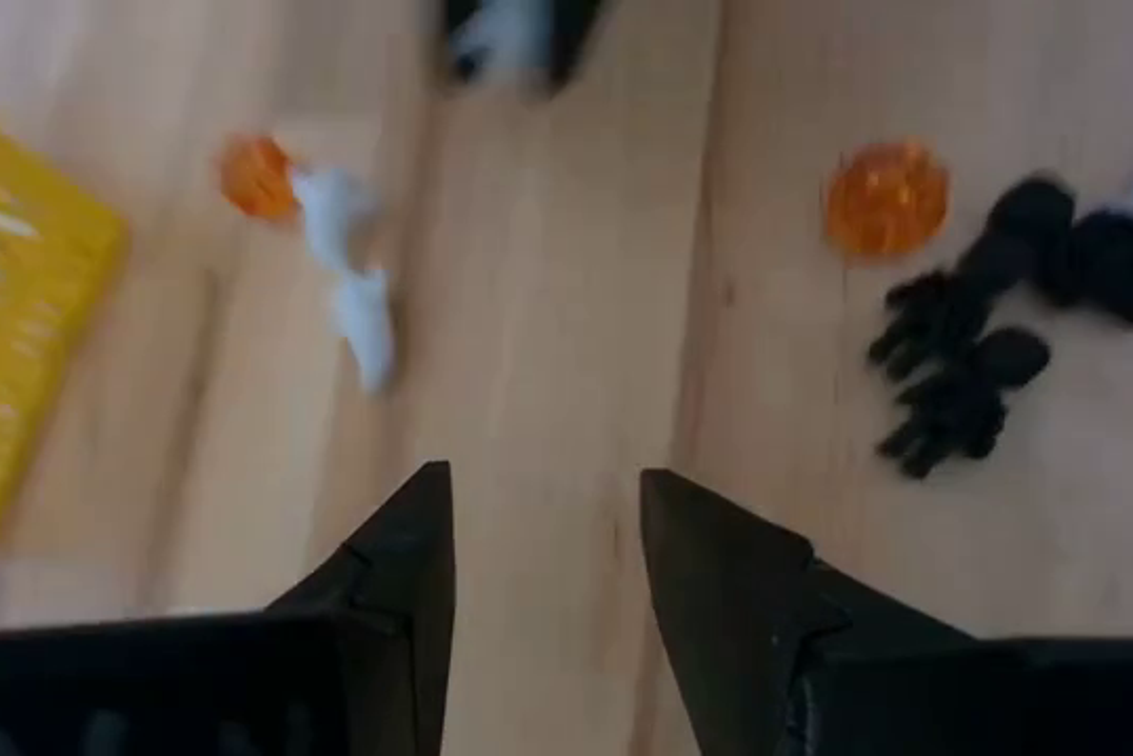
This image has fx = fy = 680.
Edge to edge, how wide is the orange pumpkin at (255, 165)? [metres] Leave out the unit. 0.020
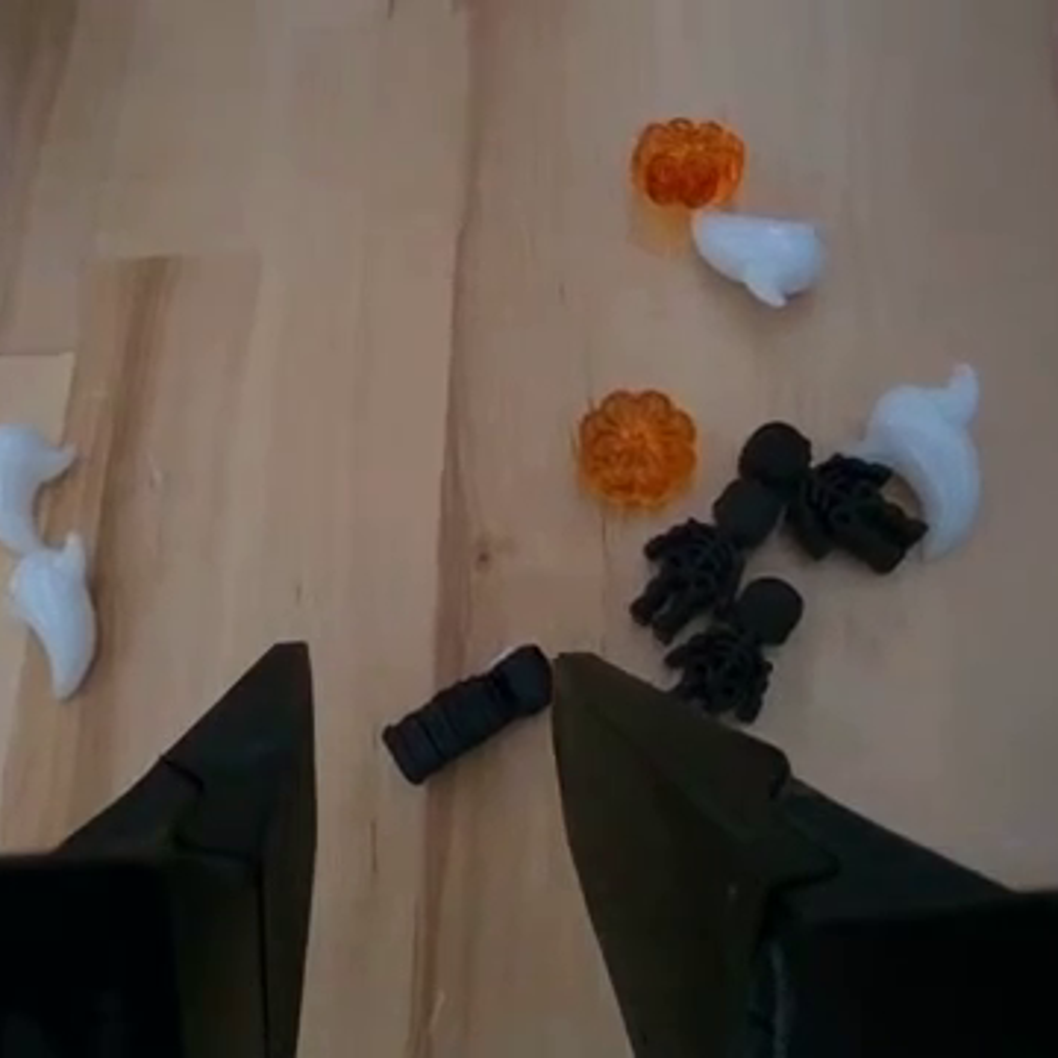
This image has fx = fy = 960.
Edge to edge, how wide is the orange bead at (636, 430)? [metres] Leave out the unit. 0.022
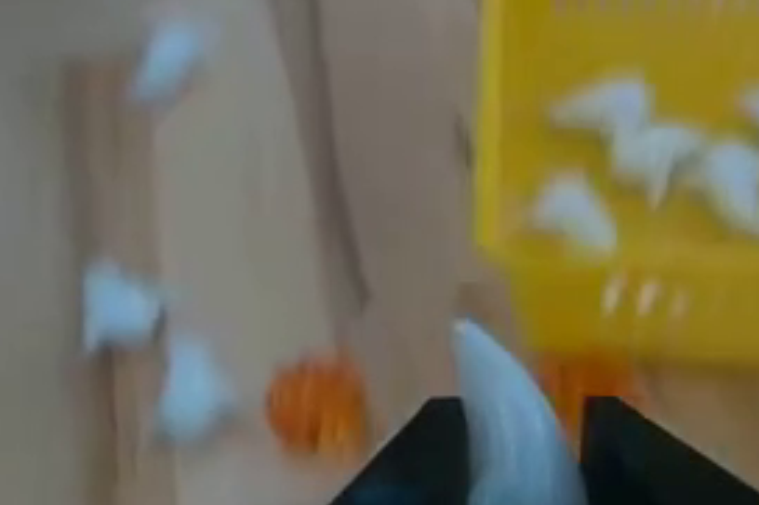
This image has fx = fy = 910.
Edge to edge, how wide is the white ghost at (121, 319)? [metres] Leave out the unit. 0.020
